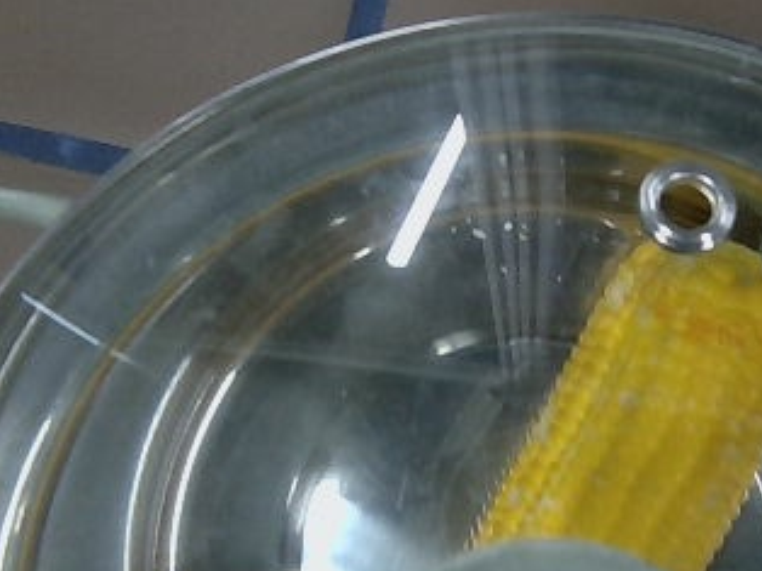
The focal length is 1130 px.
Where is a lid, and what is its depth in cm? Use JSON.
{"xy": [229, 421], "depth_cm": 27.5}
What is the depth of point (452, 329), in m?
0.292
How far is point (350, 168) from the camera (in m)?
0.215
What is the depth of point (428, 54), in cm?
20.3
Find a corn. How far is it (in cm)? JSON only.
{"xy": [683, 380], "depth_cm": 23.6}
